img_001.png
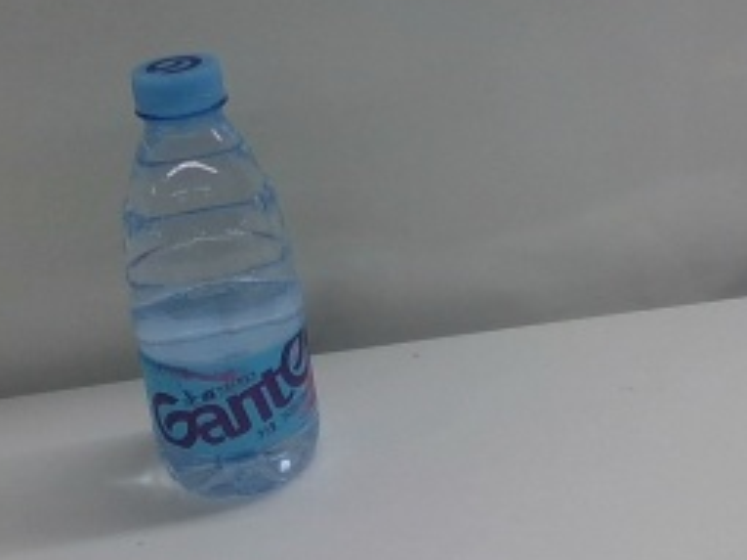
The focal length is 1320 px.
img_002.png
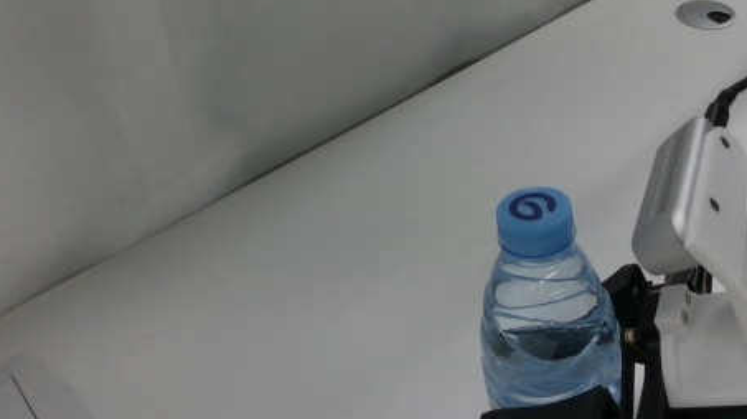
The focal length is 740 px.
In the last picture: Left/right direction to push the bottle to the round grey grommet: right.
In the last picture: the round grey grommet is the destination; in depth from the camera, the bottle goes farther
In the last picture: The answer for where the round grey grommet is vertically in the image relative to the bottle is up.
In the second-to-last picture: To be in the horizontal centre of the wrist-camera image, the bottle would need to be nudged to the right.
